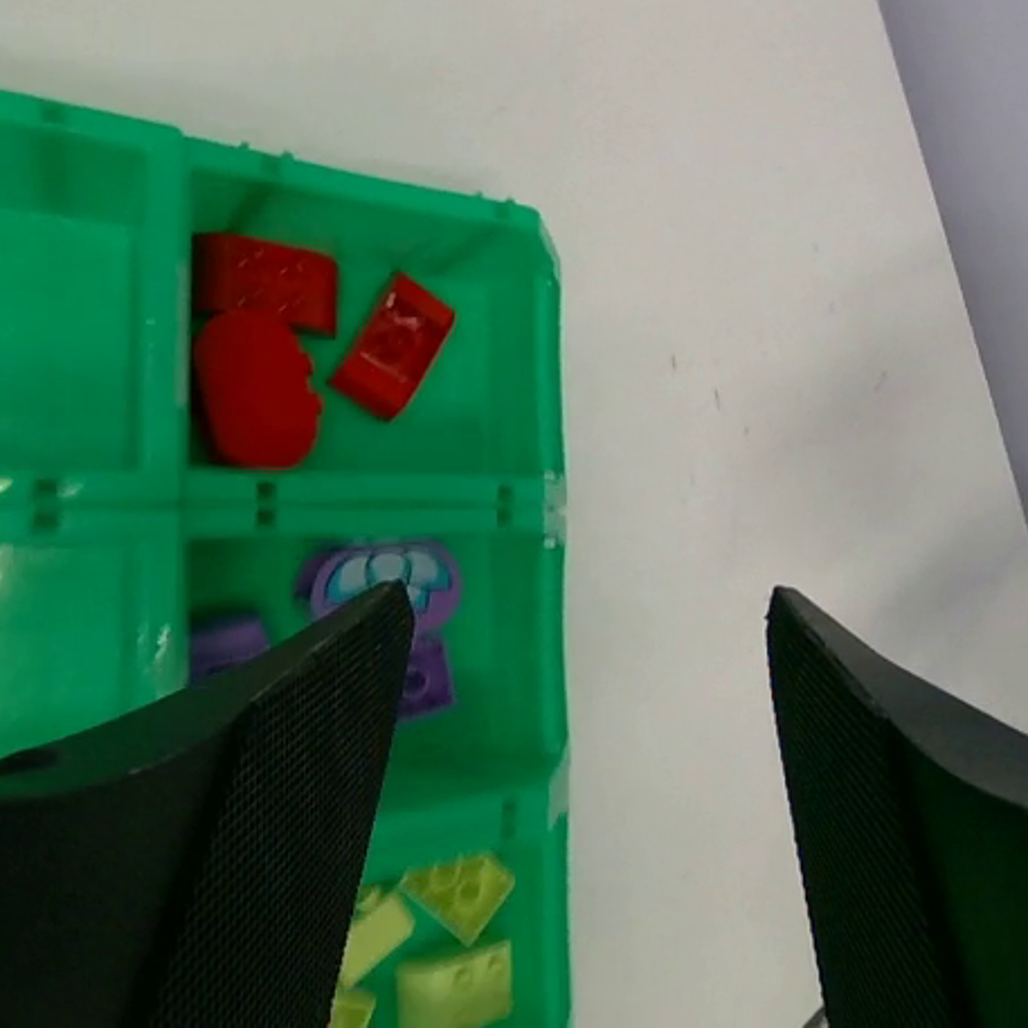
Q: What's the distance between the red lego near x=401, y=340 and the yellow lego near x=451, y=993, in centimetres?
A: 28.2 cm
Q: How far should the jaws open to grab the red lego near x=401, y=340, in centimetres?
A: 3.0 cm
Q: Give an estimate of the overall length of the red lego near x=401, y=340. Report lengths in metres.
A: 0.057 m
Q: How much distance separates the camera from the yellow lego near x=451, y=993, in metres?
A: 0.378 m
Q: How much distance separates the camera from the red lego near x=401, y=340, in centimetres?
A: 37.4 cm
